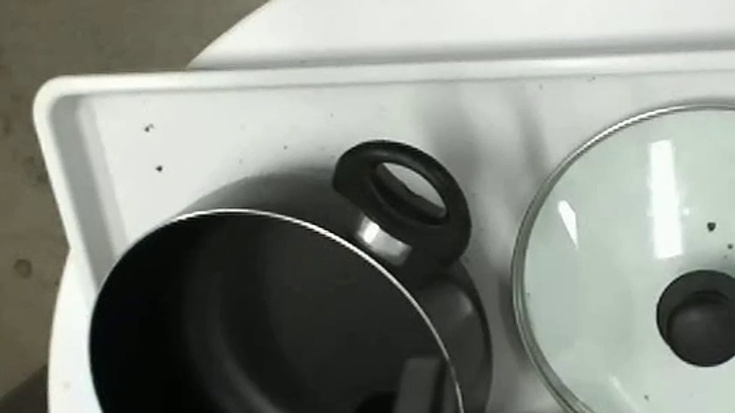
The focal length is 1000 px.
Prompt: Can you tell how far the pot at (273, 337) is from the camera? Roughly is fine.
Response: Around 74 centimetres.

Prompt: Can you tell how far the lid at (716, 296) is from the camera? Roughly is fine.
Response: Around 55 centimetres.

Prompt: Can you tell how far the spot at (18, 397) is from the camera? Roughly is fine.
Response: Around 157 centimetres.

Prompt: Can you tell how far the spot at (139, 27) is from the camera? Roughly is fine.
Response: Around 148 centimetres.

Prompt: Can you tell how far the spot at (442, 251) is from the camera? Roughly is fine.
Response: Around 54 centimetres.

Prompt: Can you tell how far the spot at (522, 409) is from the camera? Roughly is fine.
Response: Around 68 centimetres.

